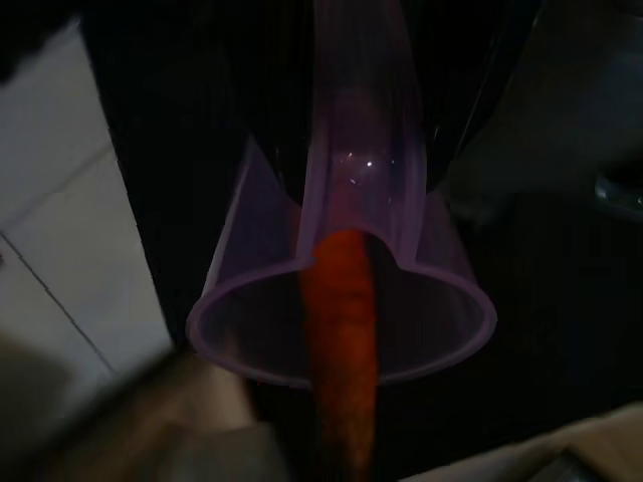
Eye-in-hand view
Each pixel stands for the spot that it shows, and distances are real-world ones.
A straight line from the spot at [368, 136] to the spot at [276, 372] would be 97 mm long.
In this photo, of the spot at [337, 338] and the spot at [431, 127], the more distant one is the spot at [337, 338].
The camera is separated from the spot at [368, 136] by 81 mm.
Seen from the camera, the spot at [403, 85] lies at a depth of 83 mm.
Between the spot at [379, 101] and the spot at [276, 372], the greater distance from the camera belongs to the spot at [276, 372].
